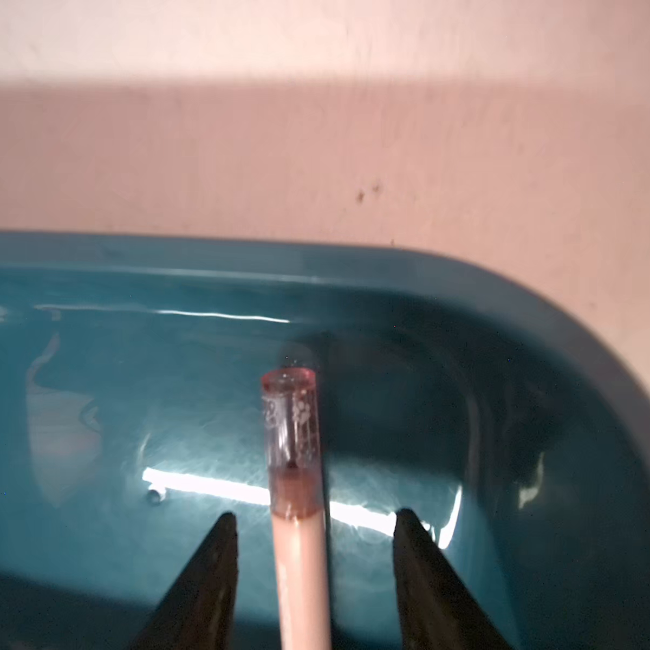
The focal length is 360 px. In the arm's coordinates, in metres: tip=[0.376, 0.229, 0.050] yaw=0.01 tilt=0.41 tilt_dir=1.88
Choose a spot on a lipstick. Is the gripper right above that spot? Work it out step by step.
Lipstick: at (294, 444)
Where the gripper would land: (340, 472)
Error right in the image ~ -0.014 m
Error up in the image ~ 0.012 m
Image right, in the arm's axes = (cos(yaw), sin(yaw)) = (cos(0.01), sin(0.01)) = (1.000, 0.010)
Image up, in the arm's axes = (-sin(yaw), cos(yaw)) = (-0.010, 1.000)
Move = error right * image right + error up * image up = -0.014 * (1.000, 0.010) + 0.012 * (-0.010, 1.000) = (-0.014, 0.012) m
Goal = tip + move = (0.376, 0.229) + (-0.014, 0.012) = (0.362, 0.241) m
Distance to move = sqrt((-0.014)**2 + 0.012**2) = 0.018 m
Lined up (within 0.02 m)? 0.018 < 0.02, so yes
